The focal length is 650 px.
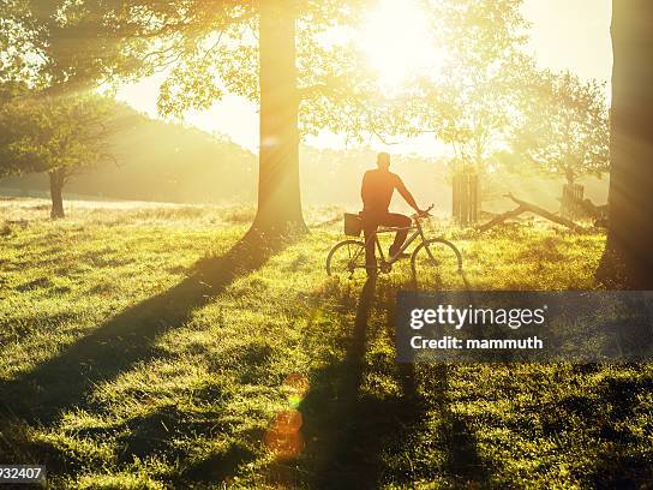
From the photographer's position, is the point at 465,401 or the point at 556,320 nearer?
the point at 465,401

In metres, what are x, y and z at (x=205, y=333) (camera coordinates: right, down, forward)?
(-1.58, 1.15, 8.48)

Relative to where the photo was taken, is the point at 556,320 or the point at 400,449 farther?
the point at 556,320

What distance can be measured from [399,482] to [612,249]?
659 cm

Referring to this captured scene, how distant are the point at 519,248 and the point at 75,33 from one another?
1185 cm

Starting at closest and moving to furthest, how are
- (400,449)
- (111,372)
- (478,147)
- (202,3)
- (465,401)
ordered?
(400,449) → (465,401) → (111,372) → (202,3) → (478,147)

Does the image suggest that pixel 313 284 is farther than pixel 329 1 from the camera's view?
No

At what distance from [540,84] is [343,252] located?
137 feet

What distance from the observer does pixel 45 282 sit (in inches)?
491

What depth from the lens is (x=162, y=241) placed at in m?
17.5

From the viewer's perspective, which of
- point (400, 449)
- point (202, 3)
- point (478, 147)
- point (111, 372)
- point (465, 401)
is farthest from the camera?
point (478, 147)

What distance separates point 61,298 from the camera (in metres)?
11.1

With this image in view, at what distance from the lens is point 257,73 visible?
1978 centimetres

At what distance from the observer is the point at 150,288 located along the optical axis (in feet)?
37.6

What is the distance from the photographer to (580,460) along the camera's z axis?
186 inches

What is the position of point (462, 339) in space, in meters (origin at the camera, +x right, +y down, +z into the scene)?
(1.65, 1.14, 7.87)

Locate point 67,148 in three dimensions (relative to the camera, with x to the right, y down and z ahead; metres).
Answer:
(-12.74, -4.76, 32.01)

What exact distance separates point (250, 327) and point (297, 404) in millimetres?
2760

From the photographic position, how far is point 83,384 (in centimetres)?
679

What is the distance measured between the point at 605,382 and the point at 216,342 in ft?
14.6

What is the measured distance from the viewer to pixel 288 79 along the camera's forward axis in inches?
698

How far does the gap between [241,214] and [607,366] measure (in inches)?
858

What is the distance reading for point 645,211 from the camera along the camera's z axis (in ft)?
30.2
